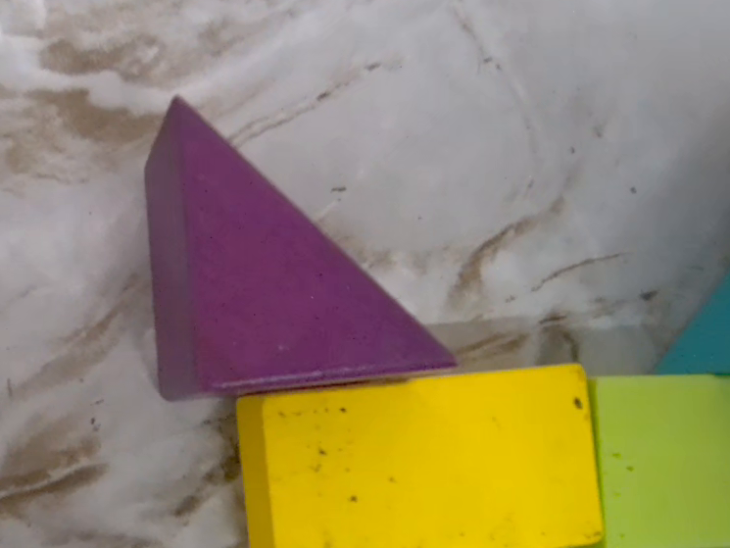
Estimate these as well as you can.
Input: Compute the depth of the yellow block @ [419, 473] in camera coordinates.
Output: The distance between the lens and the yellow block @ [419, 473] is 11.9 centimeters.
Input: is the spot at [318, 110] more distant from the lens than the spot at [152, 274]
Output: Yes
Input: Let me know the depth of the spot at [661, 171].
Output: The distance between the lens and the spot at [661, 171] is 17.3 centimeters.
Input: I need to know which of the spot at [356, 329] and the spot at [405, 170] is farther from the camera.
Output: Between the spot at [356, 329] and the spot at [405, 170], the object deeper in the scene is the spot at [405, 170].
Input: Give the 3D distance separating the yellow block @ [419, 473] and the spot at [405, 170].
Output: Measured point to point, the yellow block @ [419, 473] and the spot at [405, 170] are 5.7 centimeters apart.
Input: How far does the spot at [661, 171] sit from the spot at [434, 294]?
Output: The vector from the spot at [434, 294] to the spot at [661, 171] has a length of 5.8 centimeters.
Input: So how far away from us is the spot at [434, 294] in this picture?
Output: Looking through the camera, the spot at [434, 294] is about 14.4 centimeters away.
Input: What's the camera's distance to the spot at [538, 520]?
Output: The spot at [538, 520] appears at a camera distance of 12.7 centimeters.
